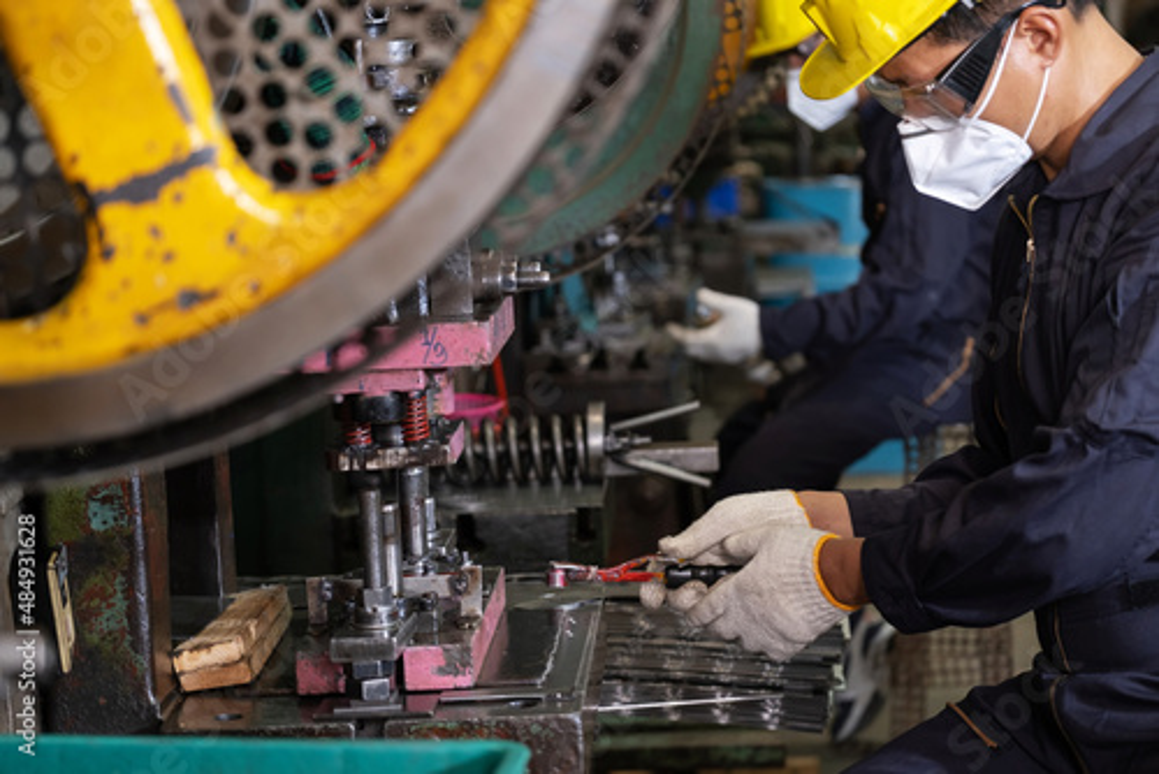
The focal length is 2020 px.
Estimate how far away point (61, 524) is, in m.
1.661
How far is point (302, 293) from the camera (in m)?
1.156
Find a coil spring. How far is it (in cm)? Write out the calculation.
Pixel: (527, 453)
Edge pixels: (455, 464), (587, 446)
Size in pixels = √((587 − 455)² + (464 − 446)²) = 133 px
True size ≈ 15.2 cm
Distance = focal length × true size / size in pixels = 2020 × 15.2 / 133 = 230.9 cm
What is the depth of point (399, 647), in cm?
161.0
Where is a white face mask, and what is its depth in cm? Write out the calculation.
Pixel: (967, 154)
Edge pixels: (914, 186), (1048, 82)
Size in pixels = √((1048 − 914)² + (186 − 82)²) = 170 px
True size ≈ 15.3 cm
Distance = focal length × true size / size in pixels = 2020 × 15.3 / 170 = 181.8 cm
